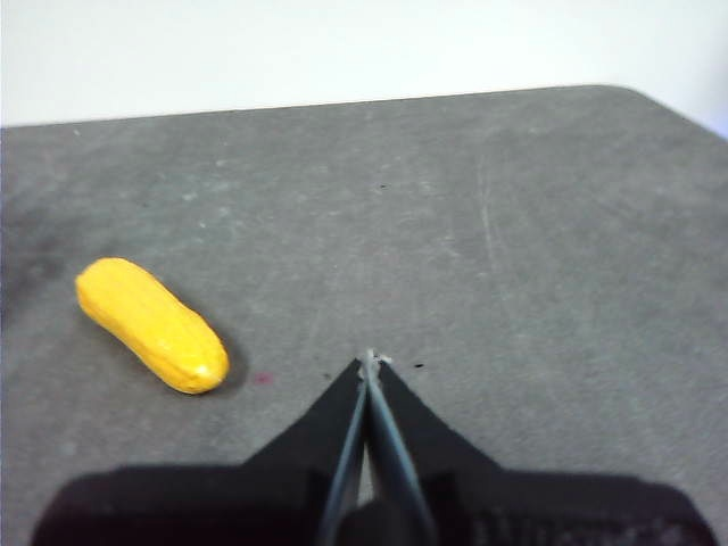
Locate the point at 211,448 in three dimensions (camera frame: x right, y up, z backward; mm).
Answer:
(-81, -88, -256)

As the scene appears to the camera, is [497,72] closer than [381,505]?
No

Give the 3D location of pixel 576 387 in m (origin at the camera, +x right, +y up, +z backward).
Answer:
(0.109, -0.062, -0.275)

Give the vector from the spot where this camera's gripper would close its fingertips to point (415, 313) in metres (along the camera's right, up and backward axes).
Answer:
(0.028, -0.002, -0.201)

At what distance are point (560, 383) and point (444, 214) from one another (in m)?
0.20

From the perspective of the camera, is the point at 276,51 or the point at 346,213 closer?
the point at 346,213

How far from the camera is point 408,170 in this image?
20.70 inches

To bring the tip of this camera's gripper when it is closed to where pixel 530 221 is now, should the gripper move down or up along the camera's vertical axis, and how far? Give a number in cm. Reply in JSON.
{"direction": "up", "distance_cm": 6.7}

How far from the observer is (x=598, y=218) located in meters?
0.42

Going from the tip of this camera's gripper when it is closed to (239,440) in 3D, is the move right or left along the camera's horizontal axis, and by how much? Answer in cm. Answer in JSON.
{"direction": "left", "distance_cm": 6.7}

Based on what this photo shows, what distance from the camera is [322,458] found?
8.1 cm

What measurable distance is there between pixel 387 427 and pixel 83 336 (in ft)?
1.00

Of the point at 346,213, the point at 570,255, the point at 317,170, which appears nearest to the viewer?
the point at 570,255

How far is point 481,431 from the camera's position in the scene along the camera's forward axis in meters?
0.26

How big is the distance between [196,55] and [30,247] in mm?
363

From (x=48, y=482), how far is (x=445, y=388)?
0.20m

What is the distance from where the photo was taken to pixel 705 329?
30.8 centimetres

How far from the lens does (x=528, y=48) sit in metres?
0.70

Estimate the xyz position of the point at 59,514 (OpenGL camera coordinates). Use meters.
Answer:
(-0.032, -0.025, -0.052)

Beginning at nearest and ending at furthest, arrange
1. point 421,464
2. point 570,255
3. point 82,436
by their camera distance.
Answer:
point 421,464, point 82,436, point 570,255

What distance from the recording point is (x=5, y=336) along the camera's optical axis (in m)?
0.34

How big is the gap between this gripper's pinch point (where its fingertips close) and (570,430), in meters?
0.16

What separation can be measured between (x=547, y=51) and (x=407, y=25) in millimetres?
197

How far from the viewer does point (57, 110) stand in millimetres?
701

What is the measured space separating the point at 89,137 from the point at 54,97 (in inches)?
3.89

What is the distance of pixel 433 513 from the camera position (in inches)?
2.63

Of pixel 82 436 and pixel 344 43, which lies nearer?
pixel 82 436
